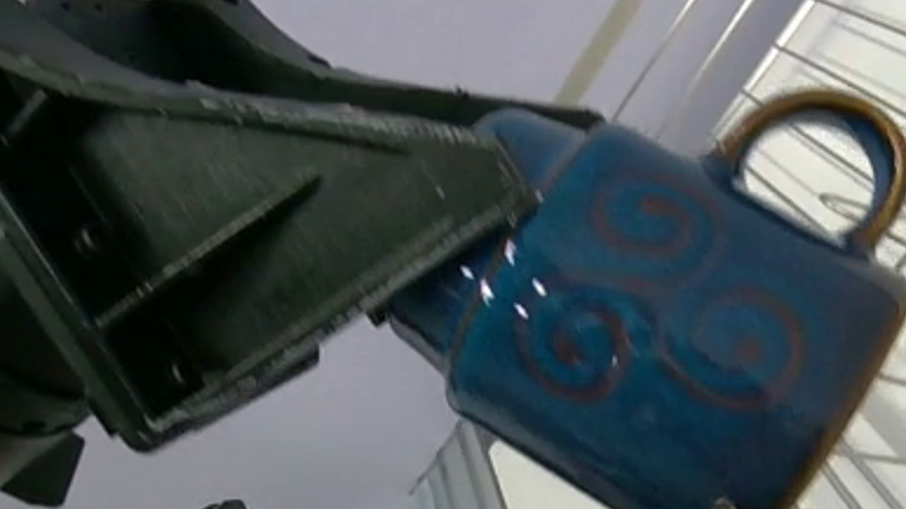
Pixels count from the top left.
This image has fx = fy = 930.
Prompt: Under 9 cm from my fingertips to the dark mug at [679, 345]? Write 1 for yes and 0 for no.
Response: 1

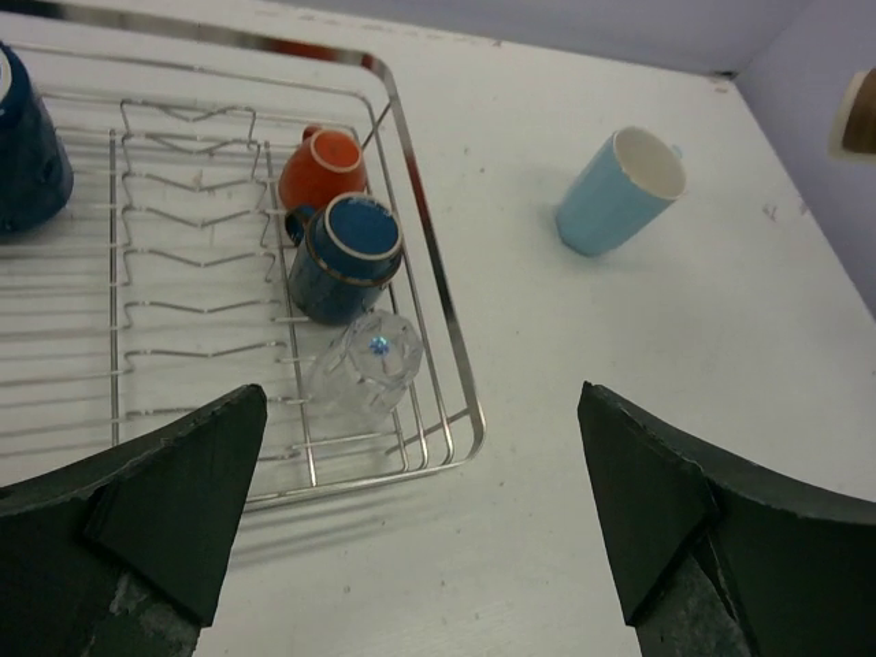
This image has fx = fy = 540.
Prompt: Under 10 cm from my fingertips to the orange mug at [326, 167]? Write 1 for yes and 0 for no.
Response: 0

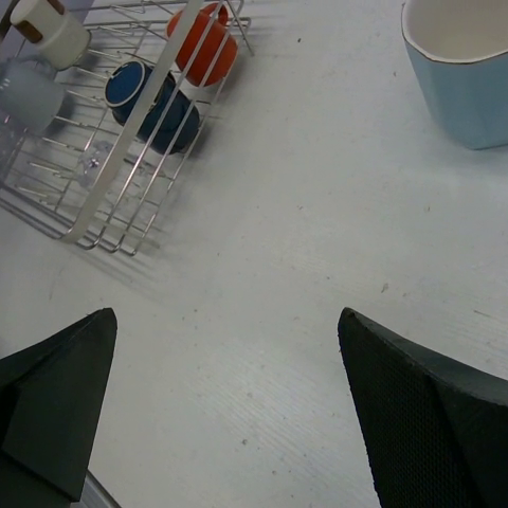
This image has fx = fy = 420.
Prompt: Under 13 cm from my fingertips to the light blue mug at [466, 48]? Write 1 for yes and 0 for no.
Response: 0

